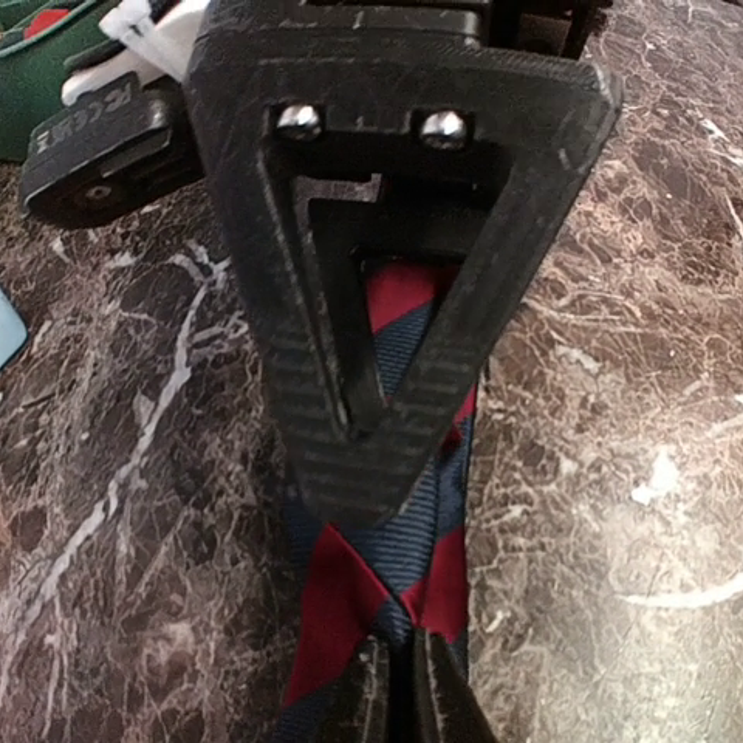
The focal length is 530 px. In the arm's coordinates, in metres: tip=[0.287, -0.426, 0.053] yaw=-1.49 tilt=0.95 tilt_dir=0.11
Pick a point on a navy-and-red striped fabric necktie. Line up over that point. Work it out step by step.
Navy-and-red striped fabric necktie: at (383, 581)
Going straight down, the gripper lands at: (408, 656)
Offset right in the picture ≈ -0.003 m
Offset up in the picture ≈ 0.014 m
Picture right, in the arm's axes = (cos(yaw), sin(yaw)) = (cos(-1.49), sin(-1.49)) = (0.081, -0.997)
Picture up, in the arm's axes = (-sin(yaw), cos(yaw)) = (0.997, 0.081)
Move = offset right × picture right + offset up × picture up = -0.003 × (0.081, -0.997) + 0.014 × (0.997, 0.081) = (0.014, 0.004) m
New position = tip + move = (0.287, -0.426) + (0.014, 0.004) = (0.301, -0.422) m
Length of the move = √(0.014² + 0.004²) = 0.015 m
Lined up before the move (within 0.02 m)? 0.015 < 0.02, so yes
